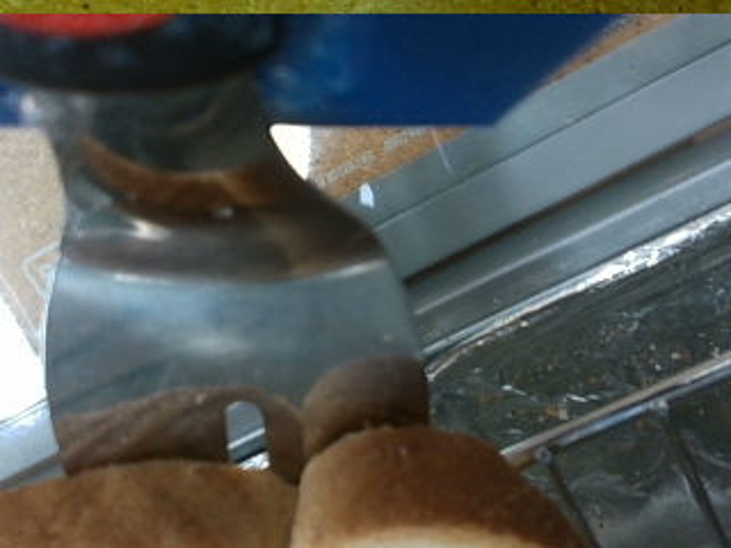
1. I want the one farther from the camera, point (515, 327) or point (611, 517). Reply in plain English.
In terms of distance to the camera, between point (515, 327) and point (611, 517) the larger belongs to point (611, 517).
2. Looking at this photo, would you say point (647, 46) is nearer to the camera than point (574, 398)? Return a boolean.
true
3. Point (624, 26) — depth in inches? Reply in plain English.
Point (624, 26) appears at a camera distance of 5.7 in.
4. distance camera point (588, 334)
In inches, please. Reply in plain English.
The image puts point (588, 334) at a depth of 6.6 in.
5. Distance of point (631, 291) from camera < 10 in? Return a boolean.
true
